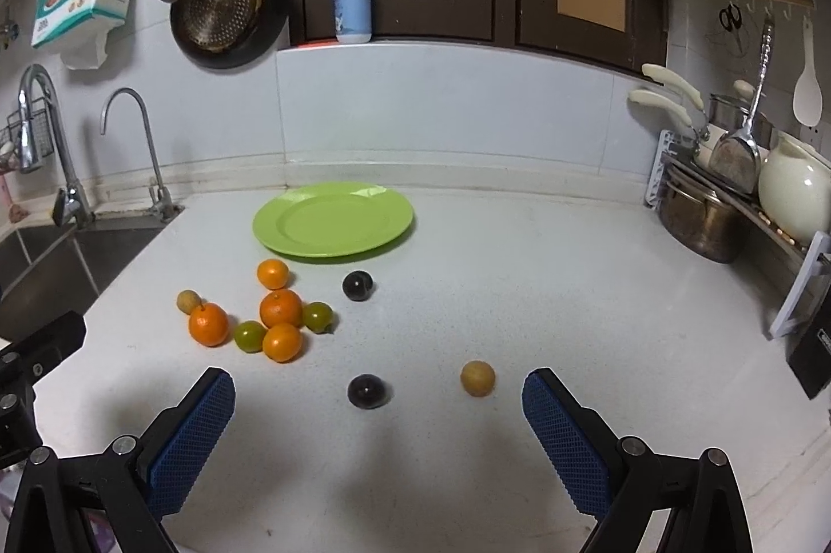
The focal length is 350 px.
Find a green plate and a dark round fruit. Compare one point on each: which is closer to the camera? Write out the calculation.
Green plate: at (330, 219), depth ≈ 48.5 cm
Dark round fruit: at (368, 392), depth ≈ 23.9 cm
Comparison: 23.9 < 48.5
Closer: dark round fruit
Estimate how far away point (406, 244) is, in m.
0.44
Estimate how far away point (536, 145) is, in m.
0.55
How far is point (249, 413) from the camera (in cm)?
23.9
